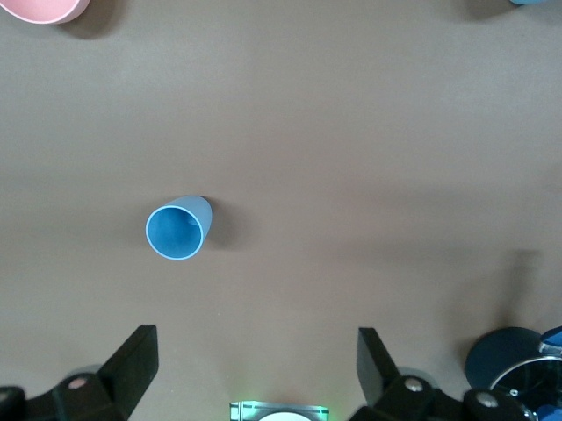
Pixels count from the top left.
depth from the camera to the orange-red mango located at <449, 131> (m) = No orange-red mango in view.
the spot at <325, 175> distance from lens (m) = 0.53
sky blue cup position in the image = <179, 229>
